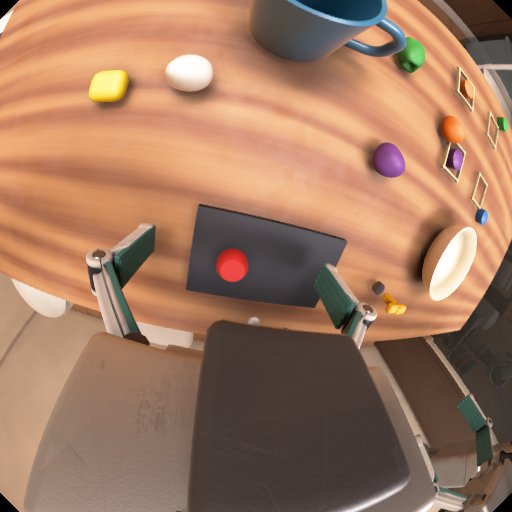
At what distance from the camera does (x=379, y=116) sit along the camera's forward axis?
0.150 metres

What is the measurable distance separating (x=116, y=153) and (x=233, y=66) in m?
0.125

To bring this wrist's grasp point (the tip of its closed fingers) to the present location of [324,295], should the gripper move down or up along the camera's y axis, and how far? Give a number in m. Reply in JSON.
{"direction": "down", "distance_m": 0.032}

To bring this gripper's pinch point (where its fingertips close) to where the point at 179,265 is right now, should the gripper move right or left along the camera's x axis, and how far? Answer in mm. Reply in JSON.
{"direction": "left", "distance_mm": 64}

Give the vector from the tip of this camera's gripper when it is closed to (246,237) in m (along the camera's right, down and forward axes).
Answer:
(0.005, -0.017, 0.016)

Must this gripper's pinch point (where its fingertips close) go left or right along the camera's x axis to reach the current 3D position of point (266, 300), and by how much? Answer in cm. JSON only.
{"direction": "right", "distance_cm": 2.5}

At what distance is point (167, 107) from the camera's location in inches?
5.21

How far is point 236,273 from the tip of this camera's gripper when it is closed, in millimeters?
18

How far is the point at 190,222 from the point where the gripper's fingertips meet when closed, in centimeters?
5.7

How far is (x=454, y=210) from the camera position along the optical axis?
8.27 inches

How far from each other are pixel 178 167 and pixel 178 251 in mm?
80

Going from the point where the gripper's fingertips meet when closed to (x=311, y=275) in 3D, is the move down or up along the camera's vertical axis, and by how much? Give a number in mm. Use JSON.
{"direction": "down", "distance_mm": 20}

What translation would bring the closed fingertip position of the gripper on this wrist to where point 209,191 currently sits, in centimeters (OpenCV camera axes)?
(-2.6, -5.6, 0.0)

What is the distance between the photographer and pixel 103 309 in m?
0.076

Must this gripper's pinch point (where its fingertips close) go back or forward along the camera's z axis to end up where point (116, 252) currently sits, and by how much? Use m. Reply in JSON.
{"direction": "back", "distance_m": 0.064}

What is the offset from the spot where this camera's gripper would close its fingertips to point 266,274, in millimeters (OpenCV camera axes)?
(24, 18, 38)

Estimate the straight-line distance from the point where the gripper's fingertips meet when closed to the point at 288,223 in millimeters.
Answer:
59

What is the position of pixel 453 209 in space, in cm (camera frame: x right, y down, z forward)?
(29.4, -6.9, 20.9)

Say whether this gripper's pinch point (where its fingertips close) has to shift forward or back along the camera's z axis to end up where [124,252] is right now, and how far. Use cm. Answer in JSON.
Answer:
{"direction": "back", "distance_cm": 6.3}

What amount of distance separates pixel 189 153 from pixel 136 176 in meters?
0.053
